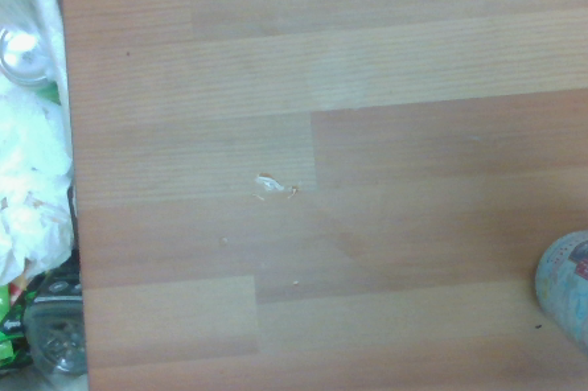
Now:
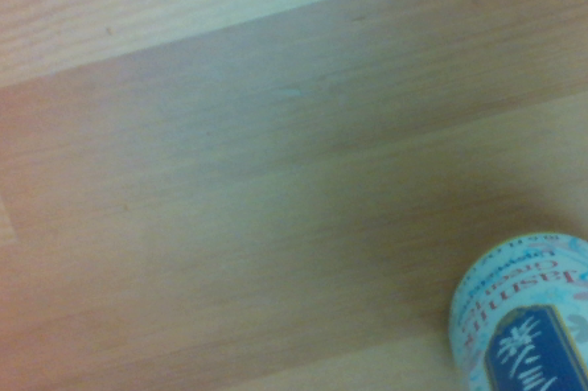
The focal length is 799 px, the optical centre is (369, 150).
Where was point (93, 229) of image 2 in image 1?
[357, 190]
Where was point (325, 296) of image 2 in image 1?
[471, 249]
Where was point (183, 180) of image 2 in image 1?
[409, 172]
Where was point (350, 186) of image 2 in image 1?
[495, 192]
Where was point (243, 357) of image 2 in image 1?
[420, 275]
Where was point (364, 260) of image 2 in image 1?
[495, 233]
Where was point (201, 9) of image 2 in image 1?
[438, 89]
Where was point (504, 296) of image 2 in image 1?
[577, 242]
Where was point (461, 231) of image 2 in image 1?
[549, 227]
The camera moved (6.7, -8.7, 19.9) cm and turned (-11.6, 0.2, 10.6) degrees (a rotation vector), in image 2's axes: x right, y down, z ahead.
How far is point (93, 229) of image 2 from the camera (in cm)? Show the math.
In image 1: (357, 190)
Lens distortion: small
Corrected for the turn = (357, 190) rotated by (11.6, -0.2, -10.6) degrees = (347, 30)
Parallax in x = 347 - 93 = 254 px
Pixels from centre = 347 - 369 = -22 px
Depth = (focal length · move right - pixels from centre · move ahead) / parallax = (799 · 6.7 - (-22) · 19.9) / 254 = (5353.3 - (-437.8)) / 254 = 5791.1 / 254 = 22.8 cm
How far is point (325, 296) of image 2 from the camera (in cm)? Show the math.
In image 1: (471, 249)
Lens distortion: small
Corrected for the turn = (471, 249) rotated by (11.6, -0.2, -10.6) degrees = (469, 67)
Parallax in y = 67 - 296 = -229 px
Pixels from centre = 67 - 150 = -83 px
Depth = (focal length · move down - pixels from centre · move ahead) / parallax = (799 · (-8.7) - (-83) · 19.9) / (-229) = (-6951.3 - (-1651.7)) / (-229) = -5299.6 / (-229) = 23.1 cm
